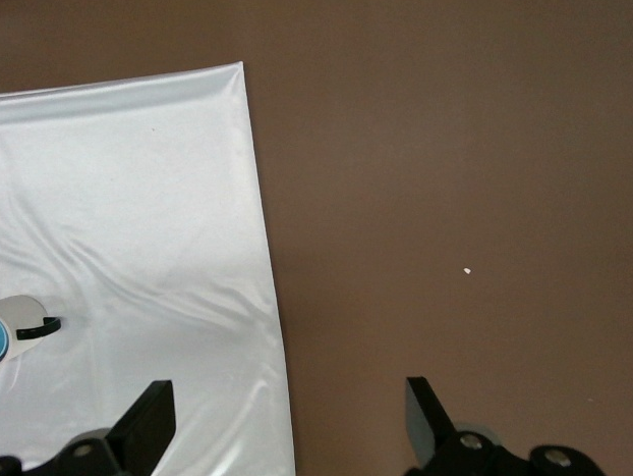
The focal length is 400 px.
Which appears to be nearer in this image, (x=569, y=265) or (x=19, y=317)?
(x=19, y=317)

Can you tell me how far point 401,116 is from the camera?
59.0 centimetres

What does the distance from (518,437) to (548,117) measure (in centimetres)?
51.0

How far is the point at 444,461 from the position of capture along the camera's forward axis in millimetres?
97

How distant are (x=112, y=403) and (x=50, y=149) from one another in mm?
415

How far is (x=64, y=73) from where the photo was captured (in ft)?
1.935

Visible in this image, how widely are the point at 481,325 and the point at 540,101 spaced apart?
13.85 inches

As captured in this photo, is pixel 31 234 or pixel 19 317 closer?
pixel 19 317

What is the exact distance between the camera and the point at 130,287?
0.619m

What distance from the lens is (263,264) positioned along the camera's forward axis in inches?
24.11

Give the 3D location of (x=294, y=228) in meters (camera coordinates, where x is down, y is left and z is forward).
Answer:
(-0.014, 0.034, 0.609)

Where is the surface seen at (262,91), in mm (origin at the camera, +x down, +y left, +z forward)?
(-219, 82, 589)

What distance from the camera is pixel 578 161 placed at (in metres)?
0.592

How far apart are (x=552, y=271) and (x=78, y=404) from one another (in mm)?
789

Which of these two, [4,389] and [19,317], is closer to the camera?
[19,317]

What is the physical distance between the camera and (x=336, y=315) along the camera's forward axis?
621 mm

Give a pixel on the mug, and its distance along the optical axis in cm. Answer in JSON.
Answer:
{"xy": [14, 314], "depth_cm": 55.9}

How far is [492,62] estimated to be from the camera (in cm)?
58.0
